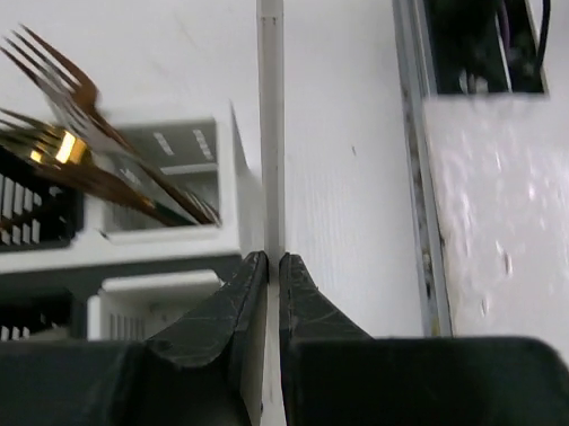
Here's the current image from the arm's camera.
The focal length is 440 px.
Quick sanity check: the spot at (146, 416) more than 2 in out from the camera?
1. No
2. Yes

1. No

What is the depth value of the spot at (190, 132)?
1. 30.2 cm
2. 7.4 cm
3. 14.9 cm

1. 30.2 cm

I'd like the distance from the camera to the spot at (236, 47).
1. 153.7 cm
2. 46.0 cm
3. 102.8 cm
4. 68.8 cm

2. 46.0 cm

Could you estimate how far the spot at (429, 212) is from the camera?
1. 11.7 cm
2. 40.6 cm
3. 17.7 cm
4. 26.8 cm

2. 40.6 cm

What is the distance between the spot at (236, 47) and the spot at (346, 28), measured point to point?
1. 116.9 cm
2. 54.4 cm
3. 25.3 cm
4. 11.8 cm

4. 11.8 cm

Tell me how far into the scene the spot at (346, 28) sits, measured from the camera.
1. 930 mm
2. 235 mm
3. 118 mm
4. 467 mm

4. 467 mm

